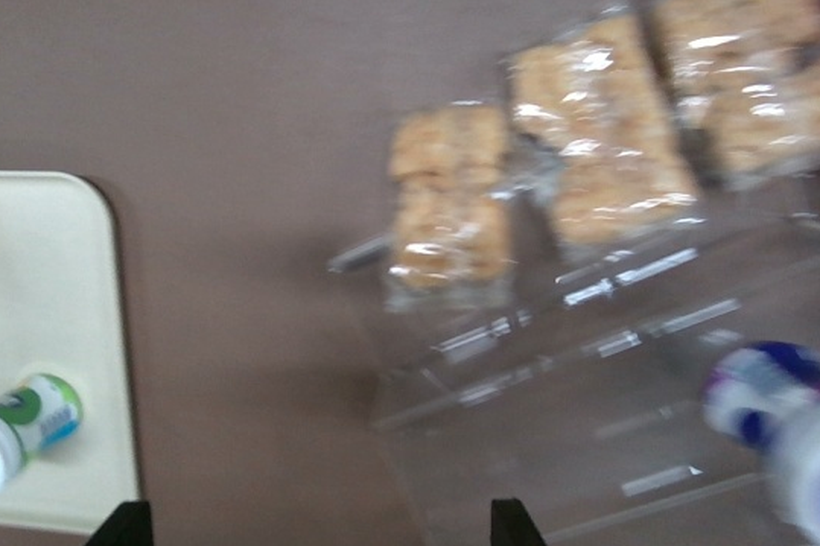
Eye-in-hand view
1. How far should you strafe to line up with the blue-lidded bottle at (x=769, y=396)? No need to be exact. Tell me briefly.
Looks like 0.17 m right.
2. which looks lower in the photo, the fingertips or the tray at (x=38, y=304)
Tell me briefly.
In the photo, the fingertips appear lower than the tray at (x=38, y=304).
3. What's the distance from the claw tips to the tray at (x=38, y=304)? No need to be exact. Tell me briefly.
About 0.34 m from the tray at (x=38, y=304).
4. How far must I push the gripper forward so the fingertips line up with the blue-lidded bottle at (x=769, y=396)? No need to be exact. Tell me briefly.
It's 0.07 m.
